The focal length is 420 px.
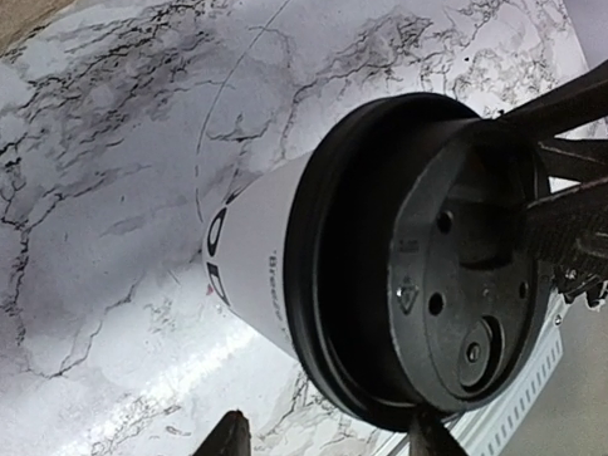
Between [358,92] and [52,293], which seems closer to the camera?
[52,293]

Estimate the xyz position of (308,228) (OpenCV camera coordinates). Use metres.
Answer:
(0.001, 0.000, 0.084)

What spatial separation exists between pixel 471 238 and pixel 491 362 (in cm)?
3.6

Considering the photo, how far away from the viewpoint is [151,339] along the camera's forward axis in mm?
169

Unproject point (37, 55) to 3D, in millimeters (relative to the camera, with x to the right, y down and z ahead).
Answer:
(-112, -69, 142)

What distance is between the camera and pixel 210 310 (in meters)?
0.183

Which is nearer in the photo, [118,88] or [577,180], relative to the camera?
[577,180]

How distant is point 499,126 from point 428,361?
2.28 inches

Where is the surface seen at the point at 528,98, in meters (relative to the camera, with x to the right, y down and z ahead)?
(0.200, -0.114, 0.330)

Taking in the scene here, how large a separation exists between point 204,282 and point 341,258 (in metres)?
0.111

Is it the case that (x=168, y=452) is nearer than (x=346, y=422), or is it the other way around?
(x=168, y=452)

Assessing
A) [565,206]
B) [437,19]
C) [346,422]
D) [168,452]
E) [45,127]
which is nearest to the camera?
[565,206]

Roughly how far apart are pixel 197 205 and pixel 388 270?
0.122 meters

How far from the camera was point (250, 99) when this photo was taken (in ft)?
0.636

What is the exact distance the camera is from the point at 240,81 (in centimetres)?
19.1

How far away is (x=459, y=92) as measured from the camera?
274 mm

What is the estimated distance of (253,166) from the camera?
0.638 ft

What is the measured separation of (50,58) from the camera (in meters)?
0.146

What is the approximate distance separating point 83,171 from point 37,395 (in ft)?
0.309

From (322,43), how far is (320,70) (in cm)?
1.7

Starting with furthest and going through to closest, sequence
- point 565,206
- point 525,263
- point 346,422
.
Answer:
point 346,422 → point 525,263 → point 565,206

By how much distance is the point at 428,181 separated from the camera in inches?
3.20

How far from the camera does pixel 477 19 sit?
29.4cm
